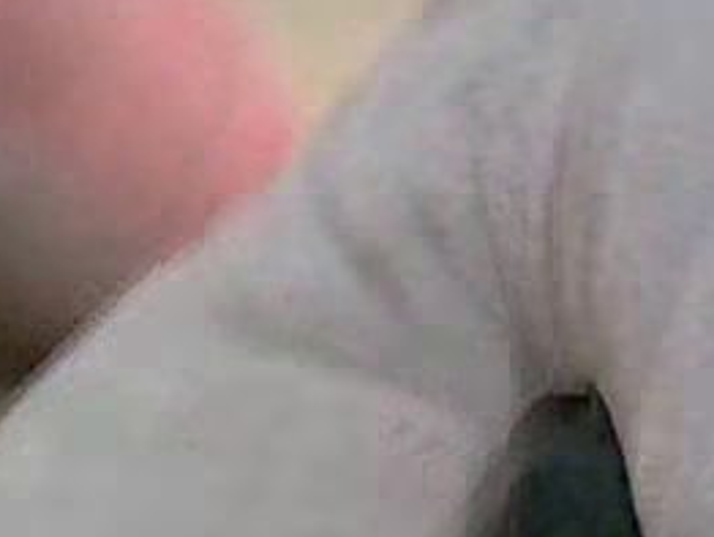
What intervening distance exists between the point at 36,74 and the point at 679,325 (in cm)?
29.0

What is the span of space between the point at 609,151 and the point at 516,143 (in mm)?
15

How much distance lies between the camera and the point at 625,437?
2.69 inches

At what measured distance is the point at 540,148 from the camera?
0.339 feet

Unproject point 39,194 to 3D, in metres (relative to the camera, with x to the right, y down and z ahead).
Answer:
(-0.093, -0.021, 0.358)

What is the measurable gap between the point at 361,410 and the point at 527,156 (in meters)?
0.03

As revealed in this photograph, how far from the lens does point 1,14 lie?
319mm

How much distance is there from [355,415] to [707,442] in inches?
2.10

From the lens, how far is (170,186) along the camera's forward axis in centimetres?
38.1

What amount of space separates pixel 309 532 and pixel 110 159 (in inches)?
10.74

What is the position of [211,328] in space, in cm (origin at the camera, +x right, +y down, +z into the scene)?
(-1.5, 0.7, 12.6)

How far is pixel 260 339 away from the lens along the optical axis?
12.2 centimetres

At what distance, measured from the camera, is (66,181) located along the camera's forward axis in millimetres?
359

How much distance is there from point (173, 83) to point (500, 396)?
0.28 metres

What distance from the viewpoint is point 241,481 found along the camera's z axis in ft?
0.37

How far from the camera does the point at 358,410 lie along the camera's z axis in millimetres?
112

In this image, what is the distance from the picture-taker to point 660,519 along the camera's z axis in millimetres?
62

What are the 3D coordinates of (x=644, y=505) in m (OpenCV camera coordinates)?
(0.017, 0.014, 0.063)

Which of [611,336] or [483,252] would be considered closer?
[611,336]

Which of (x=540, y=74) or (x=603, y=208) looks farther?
(x=540, y=74)
